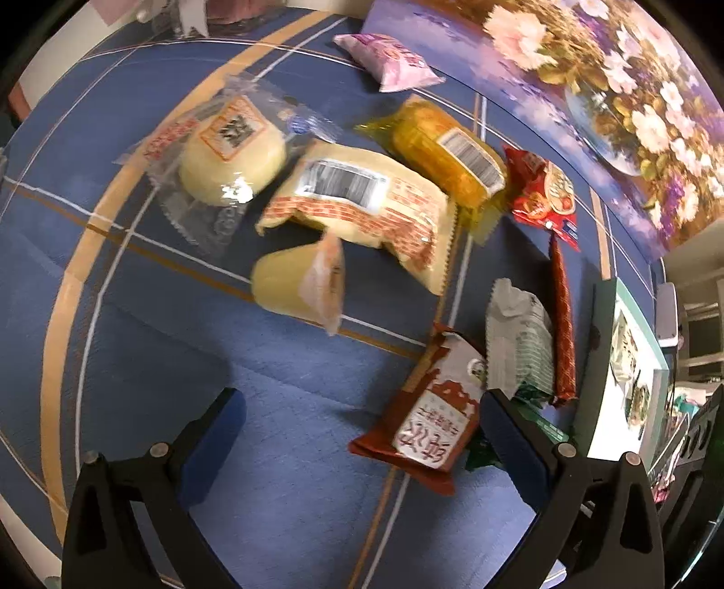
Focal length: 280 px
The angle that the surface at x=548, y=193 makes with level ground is 23°.
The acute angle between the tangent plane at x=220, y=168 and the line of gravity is 52°.
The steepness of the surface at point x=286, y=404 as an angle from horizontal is 0°.
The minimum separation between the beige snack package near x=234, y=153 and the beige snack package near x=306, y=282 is 3.0 centimetres.
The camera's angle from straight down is 20°.
